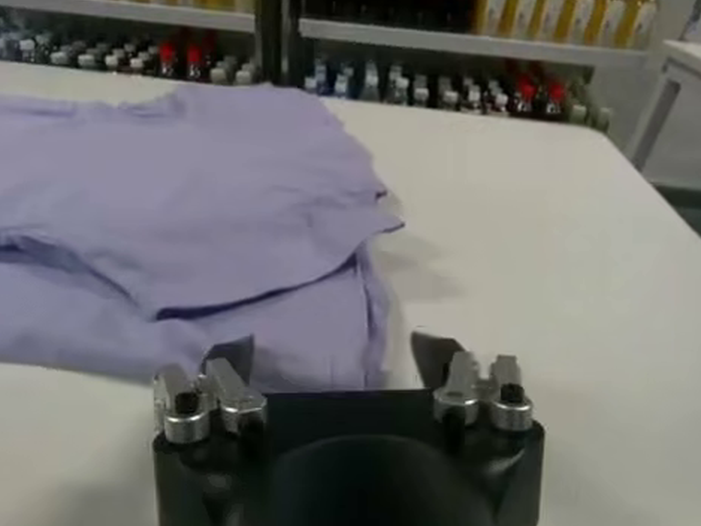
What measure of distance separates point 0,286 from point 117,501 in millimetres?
159

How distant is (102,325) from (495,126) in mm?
446

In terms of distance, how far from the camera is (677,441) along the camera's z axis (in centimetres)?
23.2

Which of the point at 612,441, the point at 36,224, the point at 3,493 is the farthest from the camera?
the point at 36,224

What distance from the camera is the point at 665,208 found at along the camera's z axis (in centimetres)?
42.4

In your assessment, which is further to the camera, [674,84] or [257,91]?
[674,84]

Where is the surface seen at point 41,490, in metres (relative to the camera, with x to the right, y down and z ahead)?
(-0.119, 0.088, 0.188)

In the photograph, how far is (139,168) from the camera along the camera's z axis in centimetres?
39.8

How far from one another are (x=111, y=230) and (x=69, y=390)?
0.412ft

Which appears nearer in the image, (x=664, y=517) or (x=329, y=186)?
(x=664, y=517)

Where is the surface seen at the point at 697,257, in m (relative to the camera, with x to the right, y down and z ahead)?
(0.258, -0.004, 0.366)

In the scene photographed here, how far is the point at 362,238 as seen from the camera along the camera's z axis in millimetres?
331

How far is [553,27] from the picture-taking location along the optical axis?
4.108ft

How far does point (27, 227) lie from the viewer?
1.022ft

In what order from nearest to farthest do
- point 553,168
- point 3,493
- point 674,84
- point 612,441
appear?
point 3,493 < point 612,441 < point 553,168 < point 674,84

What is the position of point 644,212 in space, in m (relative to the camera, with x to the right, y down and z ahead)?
(0.248, -0.042, 0.415)

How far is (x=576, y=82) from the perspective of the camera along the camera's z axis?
1.490 metres

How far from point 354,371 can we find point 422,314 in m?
0.064

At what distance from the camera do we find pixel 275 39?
1.212m

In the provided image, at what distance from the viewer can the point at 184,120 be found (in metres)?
0.483

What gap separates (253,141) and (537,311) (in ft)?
0.962

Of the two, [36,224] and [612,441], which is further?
[36,224]

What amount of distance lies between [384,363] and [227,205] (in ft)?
0.589
